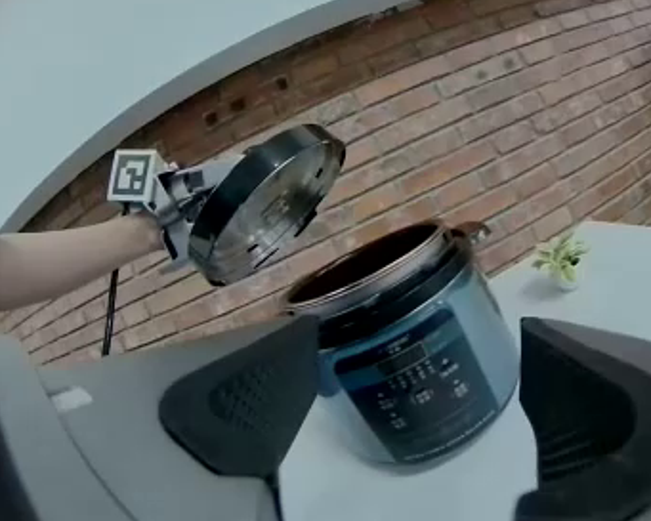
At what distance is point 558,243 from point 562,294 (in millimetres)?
88

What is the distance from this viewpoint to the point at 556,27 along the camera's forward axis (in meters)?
0.418

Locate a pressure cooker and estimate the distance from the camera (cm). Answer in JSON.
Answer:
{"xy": [420, 436], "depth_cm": 24.5}

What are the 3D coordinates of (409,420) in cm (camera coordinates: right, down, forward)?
(6.5, 14.4, 24.4)

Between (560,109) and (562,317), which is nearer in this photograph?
(562,317)

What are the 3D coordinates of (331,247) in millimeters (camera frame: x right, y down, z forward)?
(12, -29, 659)

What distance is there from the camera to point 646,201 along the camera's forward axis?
0.464m

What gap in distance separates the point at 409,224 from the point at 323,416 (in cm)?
40.8

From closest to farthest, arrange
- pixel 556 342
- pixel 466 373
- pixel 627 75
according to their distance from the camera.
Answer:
pixel 556 342, pixel 466 373, pixel 627 75

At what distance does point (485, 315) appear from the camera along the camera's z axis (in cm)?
26.2

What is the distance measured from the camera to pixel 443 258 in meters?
0.254

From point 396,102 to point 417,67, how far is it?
0.331ft

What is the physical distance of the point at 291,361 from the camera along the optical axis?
0.298 ft

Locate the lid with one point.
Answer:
[262,201]

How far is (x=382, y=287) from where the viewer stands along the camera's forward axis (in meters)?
0.246

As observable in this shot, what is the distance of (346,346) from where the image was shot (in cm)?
24.6

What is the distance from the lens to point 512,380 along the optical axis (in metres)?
0.270

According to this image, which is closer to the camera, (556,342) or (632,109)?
(556,342)

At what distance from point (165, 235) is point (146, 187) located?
0.204 feet
